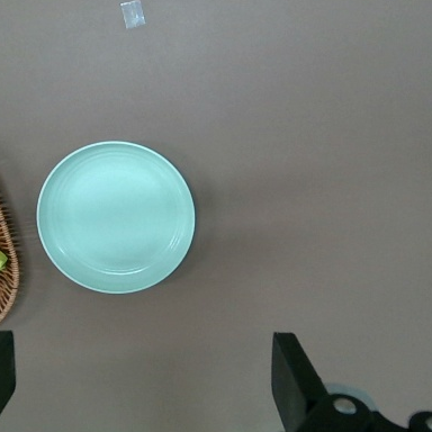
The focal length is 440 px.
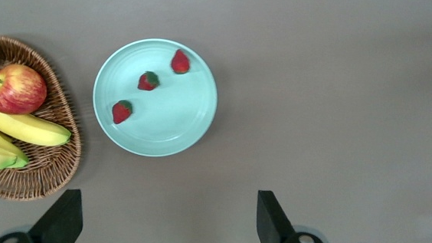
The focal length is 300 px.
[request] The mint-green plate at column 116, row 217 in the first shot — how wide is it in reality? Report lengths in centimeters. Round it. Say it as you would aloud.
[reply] Twenty centimetres.
